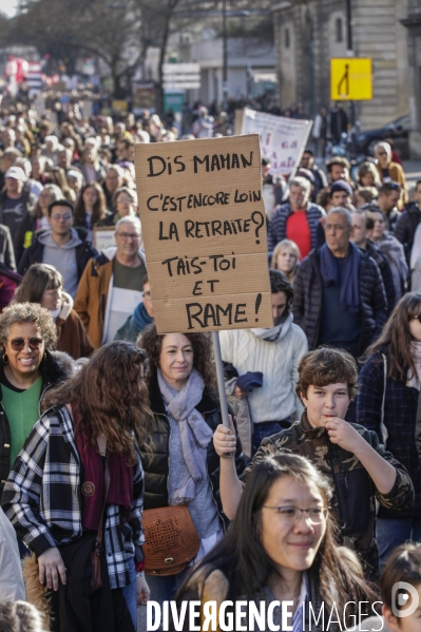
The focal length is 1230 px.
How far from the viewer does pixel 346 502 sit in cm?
414

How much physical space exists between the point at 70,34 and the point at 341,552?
6283cm

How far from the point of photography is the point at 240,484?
422cm

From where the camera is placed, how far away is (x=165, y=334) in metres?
5.17

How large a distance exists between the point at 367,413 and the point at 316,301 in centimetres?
251

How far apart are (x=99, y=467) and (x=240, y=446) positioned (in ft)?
4.07

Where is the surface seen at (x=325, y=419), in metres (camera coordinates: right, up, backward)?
(0.39, -0.35, -4.19)

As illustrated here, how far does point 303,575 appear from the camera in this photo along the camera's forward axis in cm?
314

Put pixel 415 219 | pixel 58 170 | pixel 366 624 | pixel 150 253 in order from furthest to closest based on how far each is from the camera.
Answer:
pixel 58 170, pixel 415 219, pixel 150 253, pixel 366 624

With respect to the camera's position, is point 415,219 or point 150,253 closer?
point 150,253

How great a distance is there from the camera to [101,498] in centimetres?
434

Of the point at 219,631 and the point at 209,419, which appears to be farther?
the point at 209,419

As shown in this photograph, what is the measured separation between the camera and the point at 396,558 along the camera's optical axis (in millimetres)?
2953

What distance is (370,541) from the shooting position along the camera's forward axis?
416 cm

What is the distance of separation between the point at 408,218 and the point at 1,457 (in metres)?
6.59

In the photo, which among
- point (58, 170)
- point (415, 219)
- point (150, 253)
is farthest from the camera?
point (58, 170)

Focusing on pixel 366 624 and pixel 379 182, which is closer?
pixel 366 624

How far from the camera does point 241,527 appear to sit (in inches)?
123

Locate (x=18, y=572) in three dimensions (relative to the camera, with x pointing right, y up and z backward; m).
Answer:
(-0.59, -0.79, -3.76)

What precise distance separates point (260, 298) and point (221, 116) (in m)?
35.9

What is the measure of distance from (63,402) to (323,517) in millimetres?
1510

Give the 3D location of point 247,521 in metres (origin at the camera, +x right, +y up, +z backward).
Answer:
(0.09, -0.52, -3.12)

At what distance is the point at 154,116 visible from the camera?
87.3ft
